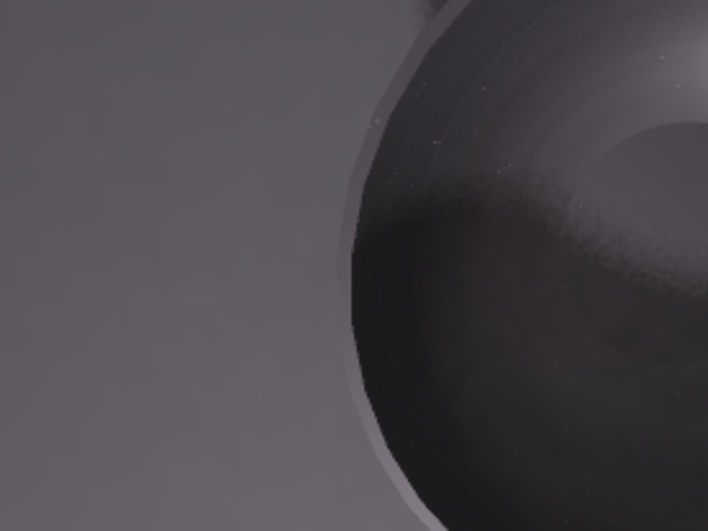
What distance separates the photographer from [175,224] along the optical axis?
24.3 centimetres

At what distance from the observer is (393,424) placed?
0.19 m

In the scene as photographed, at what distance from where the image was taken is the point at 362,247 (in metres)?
0.18

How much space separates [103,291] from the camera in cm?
25.0

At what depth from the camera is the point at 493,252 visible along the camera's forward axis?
0.22 m

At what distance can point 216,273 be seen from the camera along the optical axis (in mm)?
244

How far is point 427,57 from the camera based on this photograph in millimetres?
163
